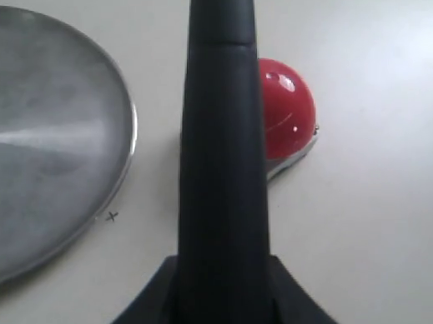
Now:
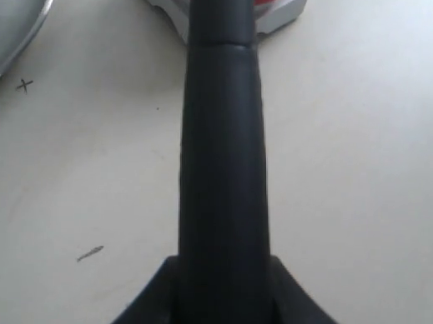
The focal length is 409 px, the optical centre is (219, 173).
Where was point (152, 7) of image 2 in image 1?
hidden
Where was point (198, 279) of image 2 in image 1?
on the gripper
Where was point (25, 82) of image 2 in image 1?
[112, 215]
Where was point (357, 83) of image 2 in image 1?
[357, 201]
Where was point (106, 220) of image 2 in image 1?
hidden
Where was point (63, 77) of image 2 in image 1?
[140, 209]
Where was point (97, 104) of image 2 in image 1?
[167, 229]
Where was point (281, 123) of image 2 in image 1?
[305, 236]
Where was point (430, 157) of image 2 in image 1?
[417, 258]
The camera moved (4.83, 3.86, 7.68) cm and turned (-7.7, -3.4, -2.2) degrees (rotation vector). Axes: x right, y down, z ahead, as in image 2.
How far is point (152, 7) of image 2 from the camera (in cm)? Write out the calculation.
In image 1: hidden, so can't triangulate
Depth ~ 26.3 cm
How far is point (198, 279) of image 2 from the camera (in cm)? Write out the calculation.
In image 1: it moves with the camera, so can't triangulate
Depth ~ 8.2 cm
